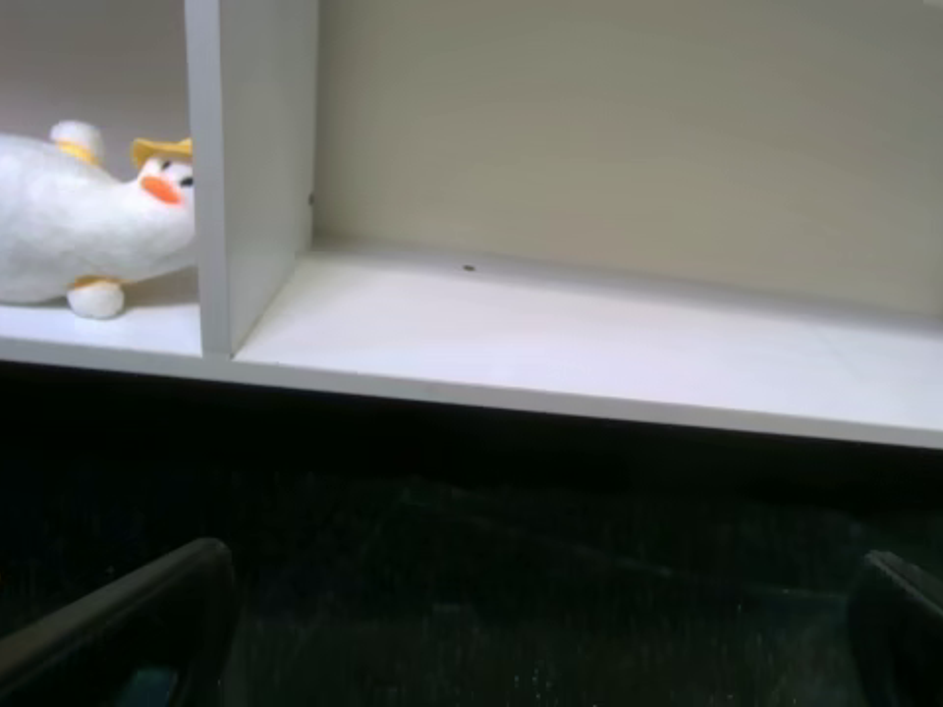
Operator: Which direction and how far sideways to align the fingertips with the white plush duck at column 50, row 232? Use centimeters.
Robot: left by 21.8 centimeters
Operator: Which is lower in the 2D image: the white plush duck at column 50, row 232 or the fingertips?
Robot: the fingertips
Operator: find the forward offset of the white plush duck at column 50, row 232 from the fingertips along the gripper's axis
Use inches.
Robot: about 7.6 inches
